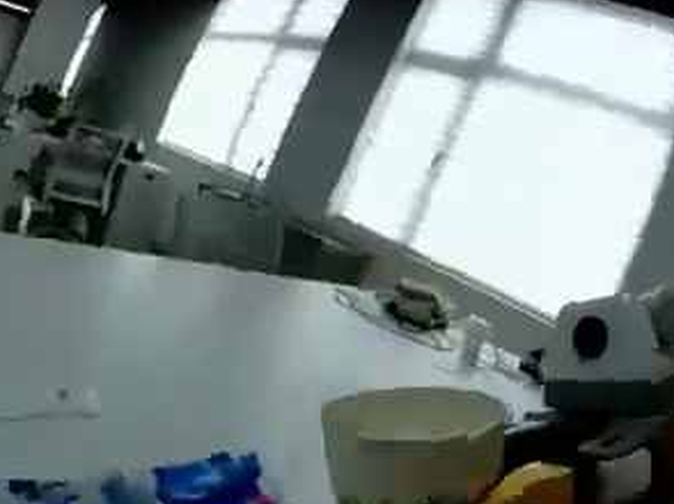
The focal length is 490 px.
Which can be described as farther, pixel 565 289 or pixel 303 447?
pixel 565 289

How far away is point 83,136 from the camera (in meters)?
2.875

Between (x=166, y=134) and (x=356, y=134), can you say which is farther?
(x=166, y=134)

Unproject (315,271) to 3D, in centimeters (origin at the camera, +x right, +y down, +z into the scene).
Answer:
(-10.7, 9.4, 237.8)

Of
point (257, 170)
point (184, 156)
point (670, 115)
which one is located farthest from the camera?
point (184, 156)

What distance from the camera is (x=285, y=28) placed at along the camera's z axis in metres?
3.648

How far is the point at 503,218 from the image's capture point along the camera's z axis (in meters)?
2.407

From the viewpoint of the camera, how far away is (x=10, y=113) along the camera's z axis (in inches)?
106.39

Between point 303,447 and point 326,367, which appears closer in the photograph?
point 303,447

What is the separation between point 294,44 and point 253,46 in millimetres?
496

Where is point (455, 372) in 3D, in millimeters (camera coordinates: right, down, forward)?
(306, 311, 1206)

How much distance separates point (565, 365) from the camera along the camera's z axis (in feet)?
0.780

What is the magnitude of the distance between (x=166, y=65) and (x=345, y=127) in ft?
8.722

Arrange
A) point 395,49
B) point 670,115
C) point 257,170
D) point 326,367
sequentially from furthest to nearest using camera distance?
1. point 257,170
2. point 395,49
3. point 670,115
4. point 326,367

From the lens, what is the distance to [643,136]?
203.2 centimetres

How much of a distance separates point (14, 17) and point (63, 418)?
6054 mm

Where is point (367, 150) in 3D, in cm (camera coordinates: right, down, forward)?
(18.7, -64.0, 298.3)

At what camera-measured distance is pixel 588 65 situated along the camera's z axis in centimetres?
225.2

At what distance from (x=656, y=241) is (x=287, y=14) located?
10.568 feet

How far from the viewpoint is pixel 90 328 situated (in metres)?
0.636

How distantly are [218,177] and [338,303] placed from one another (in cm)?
255.3

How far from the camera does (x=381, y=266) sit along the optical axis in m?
2.718

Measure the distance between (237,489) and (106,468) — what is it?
12.7 centimetres
